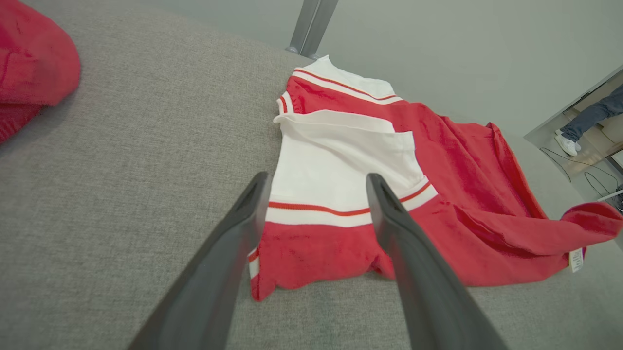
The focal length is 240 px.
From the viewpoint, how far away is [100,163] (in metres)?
0.145

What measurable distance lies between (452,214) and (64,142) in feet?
0.964

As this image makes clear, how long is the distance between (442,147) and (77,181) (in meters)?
0.337

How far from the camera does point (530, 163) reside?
438 millimetres

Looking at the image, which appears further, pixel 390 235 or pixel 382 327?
pixel 382 327

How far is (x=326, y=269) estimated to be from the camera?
147mm

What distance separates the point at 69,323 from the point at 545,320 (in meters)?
0.368

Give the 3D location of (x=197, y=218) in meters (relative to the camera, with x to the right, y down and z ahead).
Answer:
(-0.072, 0.032, 0.148)

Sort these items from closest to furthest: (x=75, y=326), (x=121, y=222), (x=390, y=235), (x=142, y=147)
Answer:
(x=390, y=235), (x=75, y=326), (x=121, y=222), (x=142, y=147)

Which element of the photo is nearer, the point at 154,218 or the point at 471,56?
the point at 154,218

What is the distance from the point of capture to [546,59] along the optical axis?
691 millimetres

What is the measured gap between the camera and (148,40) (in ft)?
0.765

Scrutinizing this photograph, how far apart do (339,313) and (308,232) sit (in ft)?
0.184

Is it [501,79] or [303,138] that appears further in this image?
[501,79]

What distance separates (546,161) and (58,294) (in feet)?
2.463

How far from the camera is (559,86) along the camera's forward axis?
0.772 metres

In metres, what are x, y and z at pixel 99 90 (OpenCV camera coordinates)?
(-0.163, -0.059, 0.175)

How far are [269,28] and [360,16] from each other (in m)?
0.226

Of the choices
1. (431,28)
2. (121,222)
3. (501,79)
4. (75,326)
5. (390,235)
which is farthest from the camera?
(501,79)

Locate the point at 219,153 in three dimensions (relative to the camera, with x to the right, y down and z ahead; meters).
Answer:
(-0.071, -0.010, 0.181)

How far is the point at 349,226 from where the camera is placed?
0.544 feet

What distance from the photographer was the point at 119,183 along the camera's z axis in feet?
0.469

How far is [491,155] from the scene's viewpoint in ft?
1.159
